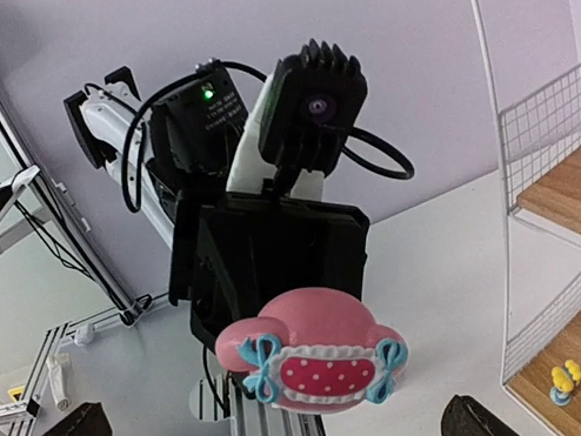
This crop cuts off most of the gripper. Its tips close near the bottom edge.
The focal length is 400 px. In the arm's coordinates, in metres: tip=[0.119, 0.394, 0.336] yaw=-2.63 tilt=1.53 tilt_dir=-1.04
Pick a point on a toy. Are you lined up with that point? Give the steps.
Toy: at (315, 359)
Going straight down, the gripper lands: below the image
Error right in the image ≈ 0.015 m
Error up in the image ≈ 0.015 m
Image right, in the arm's axes = (cos(yaw), sin(yaw)) = (cos(-2.63), sin(-2.63)) = (-0.872, -0.490)
Image up, in the arm's axes = (-sin(yaw), cos(yaw)) = (0.490, -0.872)
Move = error right × image right + error up × image up = 0.015 × (-0.872, -0.490) + 0.015 × (0.490, -0.872) = (-0.006, -0.020) m
Target = tip + move = (0.119, 0.394) + (-0.006, -0.020) = (0.113, 0.374) m
Distance to move = √((-0.006)² + (-0.020)²) = 0.021 m
Lined up (within 0.02 m)? 0.021 ≥ 0.02, so no
